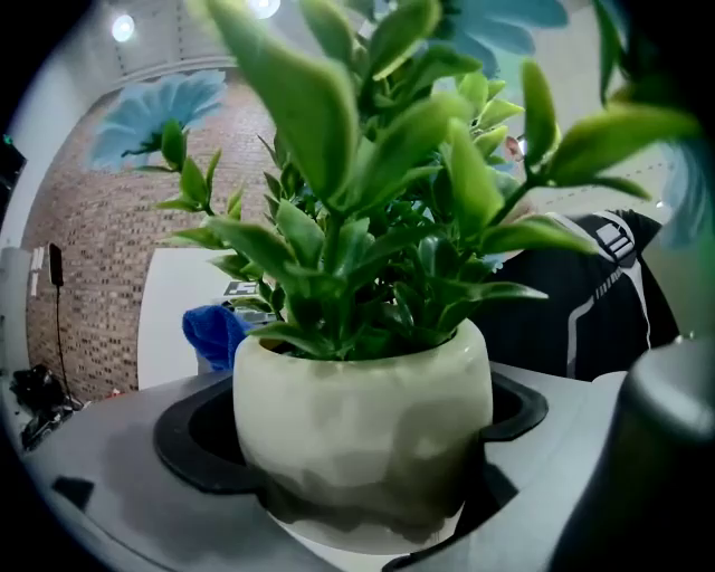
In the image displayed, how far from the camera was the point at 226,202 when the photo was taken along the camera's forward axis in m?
1.243

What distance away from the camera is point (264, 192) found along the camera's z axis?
140.4 centimetres

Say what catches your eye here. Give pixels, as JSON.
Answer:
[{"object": "flower pot", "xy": [363, 437]}, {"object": "cloth", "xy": [212, 334]}]

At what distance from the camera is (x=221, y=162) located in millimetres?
1226

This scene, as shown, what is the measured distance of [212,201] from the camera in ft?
3.902

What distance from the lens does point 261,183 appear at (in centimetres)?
140.4

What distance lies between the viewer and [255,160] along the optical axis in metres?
1.387

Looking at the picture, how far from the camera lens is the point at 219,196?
47.87 inches
